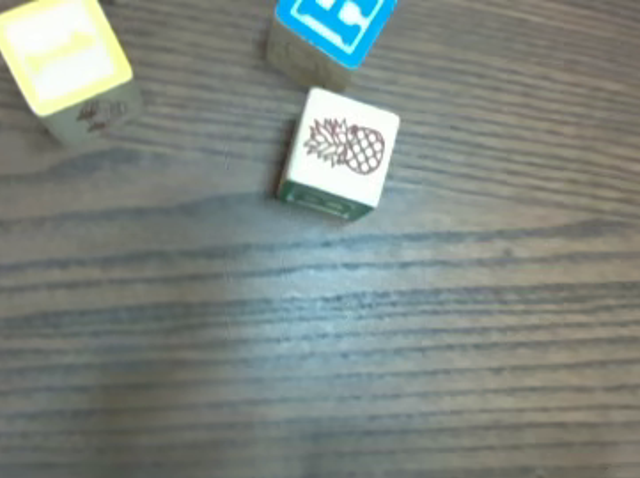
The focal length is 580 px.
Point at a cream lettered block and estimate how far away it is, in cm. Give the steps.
Pixel: (334, 176)
Edge pixels: (293, 142), (387, 171)
Span in the image = √((387 - 293)² + (171 - 142)²) = 98 px
Real span ≈ 3.1 cm
Distance from the camera = focal length · real span / span in the image = 580 · 3.1 / 98 = 18.3 cm
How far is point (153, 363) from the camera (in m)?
0.196
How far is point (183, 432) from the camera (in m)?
0.198
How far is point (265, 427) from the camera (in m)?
0.203
